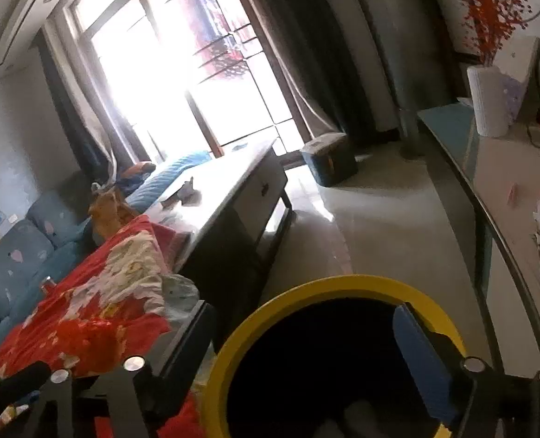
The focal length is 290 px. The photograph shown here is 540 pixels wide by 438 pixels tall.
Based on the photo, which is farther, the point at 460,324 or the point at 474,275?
the point at 460,324

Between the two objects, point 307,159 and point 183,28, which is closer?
point 307,159

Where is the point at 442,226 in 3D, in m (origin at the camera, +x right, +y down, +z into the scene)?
(0.687, 0.025, 0.992)

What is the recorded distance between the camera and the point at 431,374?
6.7 centimetres

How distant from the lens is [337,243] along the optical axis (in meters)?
1.236

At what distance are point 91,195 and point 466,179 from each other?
3.172 m

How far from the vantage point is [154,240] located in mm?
587

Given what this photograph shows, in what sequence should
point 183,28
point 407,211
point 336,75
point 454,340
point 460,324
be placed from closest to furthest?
point 454,340 → point 460,324 → point 407,211 → point 336,75 → point 183,28

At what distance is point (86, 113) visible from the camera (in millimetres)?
2212

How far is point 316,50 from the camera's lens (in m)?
1.510

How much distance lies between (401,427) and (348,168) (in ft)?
4.980

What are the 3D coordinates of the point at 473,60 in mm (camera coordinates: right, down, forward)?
(945, -796, 953)

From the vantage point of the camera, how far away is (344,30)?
4.823 ft

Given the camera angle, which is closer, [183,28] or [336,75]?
[336,75]

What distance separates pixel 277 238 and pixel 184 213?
497 millimetres

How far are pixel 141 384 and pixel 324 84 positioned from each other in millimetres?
1804

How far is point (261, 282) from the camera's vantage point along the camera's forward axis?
1178 mm

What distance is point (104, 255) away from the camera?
642 millimetres

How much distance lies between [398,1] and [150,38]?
202.4 centimetres

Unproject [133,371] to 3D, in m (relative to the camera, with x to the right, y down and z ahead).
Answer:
(-0.042, 0.044, 0.069)

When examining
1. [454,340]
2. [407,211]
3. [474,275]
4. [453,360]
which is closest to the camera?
[453,360]

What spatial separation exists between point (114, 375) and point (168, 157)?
285.9 cm

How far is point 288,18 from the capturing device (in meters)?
1.411
